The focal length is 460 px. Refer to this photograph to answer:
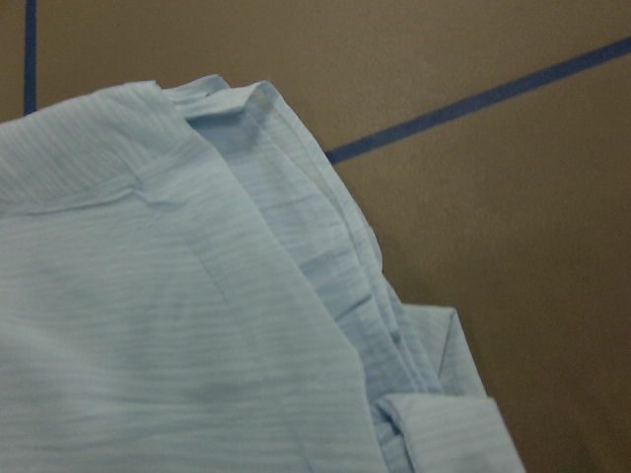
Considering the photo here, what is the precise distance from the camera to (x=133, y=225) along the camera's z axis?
25.3 centimetres

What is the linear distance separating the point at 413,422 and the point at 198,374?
99 mm

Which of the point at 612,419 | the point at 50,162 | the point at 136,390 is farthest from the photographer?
the point at 50,162

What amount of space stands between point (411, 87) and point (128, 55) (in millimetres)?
205

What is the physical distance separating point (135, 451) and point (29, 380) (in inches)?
2.69

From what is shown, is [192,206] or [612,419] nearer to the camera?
[612,419]

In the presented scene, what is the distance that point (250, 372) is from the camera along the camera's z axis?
20.7 cm

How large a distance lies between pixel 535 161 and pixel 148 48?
269 mm

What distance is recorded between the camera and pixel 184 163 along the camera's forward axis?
261mm

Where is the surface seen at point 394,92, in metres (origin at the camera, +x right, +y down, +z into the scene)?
(0.046, -0.084, 0.268)

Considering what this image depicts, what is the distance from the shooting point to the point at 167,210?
0.25 metres

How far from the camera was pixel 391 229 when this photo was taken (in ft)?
0.75

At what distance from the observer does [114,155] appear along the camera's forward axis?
27.0 cm

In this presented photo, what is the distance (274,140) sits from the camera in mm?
266

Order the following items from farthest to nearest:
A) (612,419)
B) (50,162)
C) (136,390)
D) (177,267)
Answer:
(50,162)
(177,267)
(136,390)
(612,419)

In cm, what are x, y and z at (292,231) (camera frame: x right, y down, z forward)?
(-1.3, -0.2, 23.6)

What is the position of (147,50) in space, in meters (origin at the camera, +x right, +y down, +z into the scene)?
(-0.121, -0.132, 0.327)

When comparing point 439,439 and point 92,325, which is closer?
point 439,439

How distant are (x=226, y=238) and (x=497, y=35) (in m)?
0.20

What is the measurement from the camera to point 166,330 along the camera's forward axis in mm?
224

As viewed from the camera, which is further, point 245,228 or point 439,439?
point 245,228

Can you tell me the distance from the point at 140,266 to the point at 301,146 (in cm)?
10.9

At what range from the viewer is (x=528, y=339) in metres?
0.20
